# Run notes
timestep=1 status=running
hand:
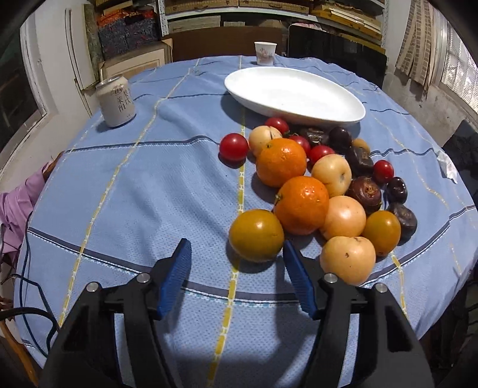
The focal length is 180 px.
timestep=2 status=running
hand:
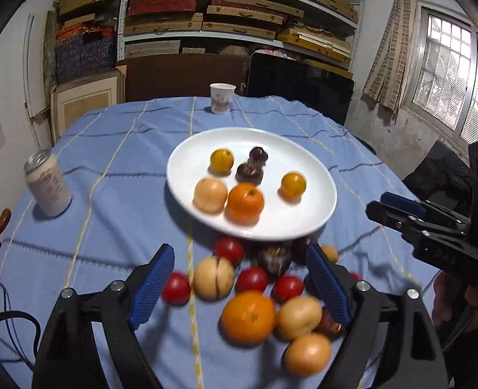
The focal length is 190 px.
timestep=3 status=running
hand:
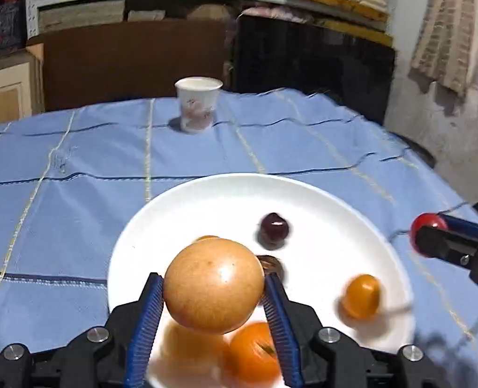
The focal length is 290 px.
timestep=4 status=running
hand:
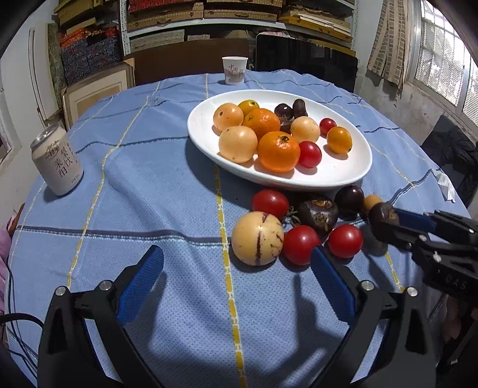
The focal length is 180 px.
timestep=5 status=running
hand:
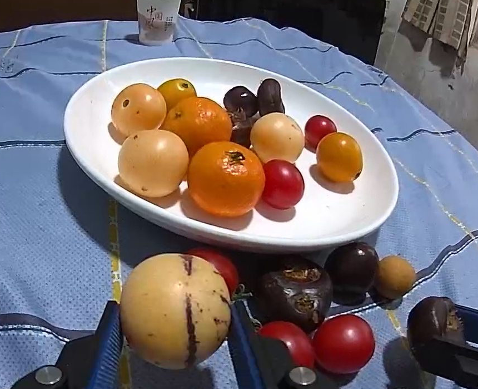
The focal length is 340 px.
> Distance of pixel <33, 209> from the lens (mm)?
185
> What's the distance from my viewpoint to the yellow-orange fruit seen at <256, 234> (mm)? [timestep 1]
112
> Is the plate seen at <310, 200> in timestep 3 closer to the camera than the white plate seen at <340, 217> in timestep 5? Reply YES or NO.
NO
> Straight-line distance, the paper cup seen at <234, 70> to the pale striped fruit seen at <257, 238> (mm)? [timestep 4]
477
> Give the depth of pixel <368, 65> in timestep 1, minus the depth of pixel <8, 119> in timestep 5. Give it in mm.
714
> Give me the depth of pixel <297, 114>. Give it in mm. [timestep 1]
197
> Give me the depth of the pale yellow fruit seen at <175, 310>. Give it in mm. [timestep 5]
96
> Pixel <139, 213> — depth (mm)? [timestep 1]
156
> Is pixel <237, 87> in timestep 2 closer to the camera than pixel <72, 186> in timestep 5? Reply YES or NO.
NO
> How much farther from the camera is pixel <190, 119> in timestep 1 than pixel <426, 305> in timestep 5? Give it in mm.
101
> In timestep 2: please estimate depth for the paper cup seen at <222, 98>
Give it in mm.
491
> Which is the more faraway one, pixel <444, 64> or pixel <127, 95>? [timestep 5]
pixel <444, 64>
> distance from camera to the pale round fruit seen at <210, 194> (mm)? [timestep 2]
223
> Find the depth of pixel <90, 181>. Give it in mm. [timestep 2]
251
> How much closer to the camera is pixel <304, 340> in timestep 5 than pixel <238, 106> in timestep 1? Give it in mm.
142
